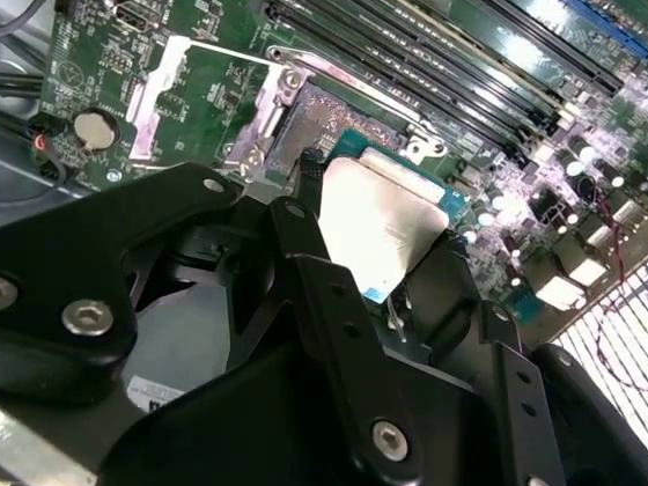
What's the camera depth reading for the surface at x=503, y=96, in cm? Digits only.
22
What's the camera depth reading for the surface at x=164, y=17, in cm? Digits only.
21
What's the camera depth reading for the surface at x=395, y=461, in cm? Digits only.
6
